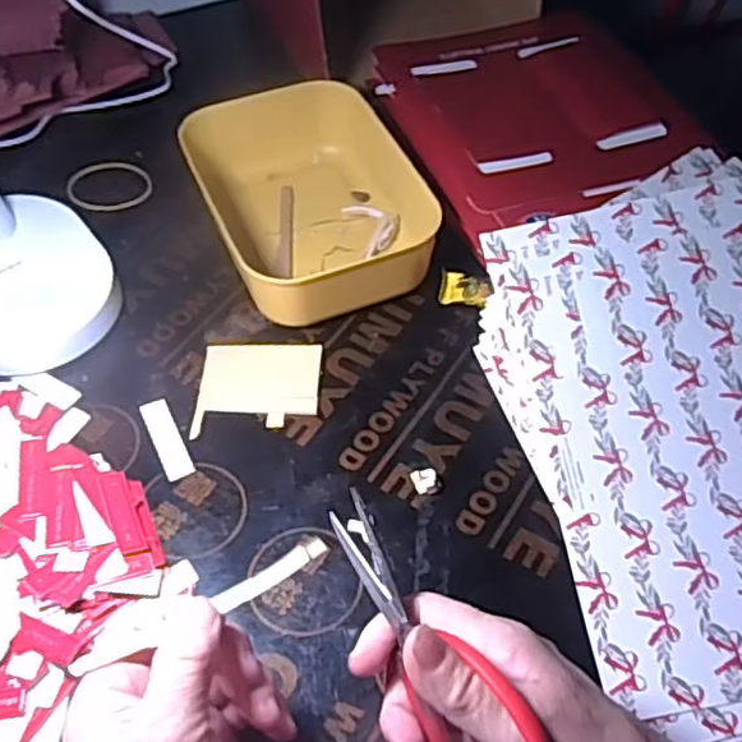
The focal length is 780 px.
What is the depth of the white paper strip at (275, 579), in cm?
33.1
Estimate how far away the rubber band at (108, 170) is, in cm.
61.4
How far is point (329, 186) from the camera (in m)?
0.532
